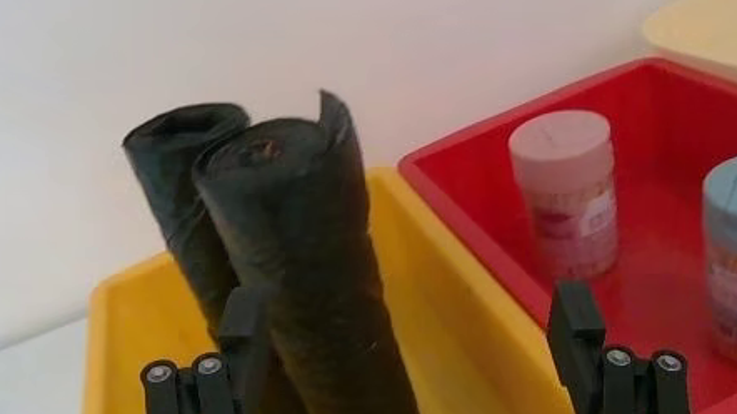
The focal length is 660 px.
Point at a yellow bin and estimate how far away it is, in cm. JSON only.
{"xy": [476, 351], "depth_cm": 30.6}
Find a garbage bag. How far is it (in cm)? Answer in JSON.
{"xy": [164, 147], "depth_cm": 23.6}
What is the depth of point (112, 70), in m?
0.374
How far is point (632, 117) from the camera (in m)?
0.415
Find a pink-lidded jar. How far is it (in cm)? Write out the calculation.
Pixel: (561, 151)
Edge pixels: (526, 201), (614, 189)
Apparent size = √((614 - 526)² + (201 - 189)²) = 89 px
Actual size ≈ 4.5 cm
Distance from the camera = focal length · actual size / apparent size = 660 · 4.5 / 89 = 33.4 cm
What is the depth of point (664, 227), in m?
0.388
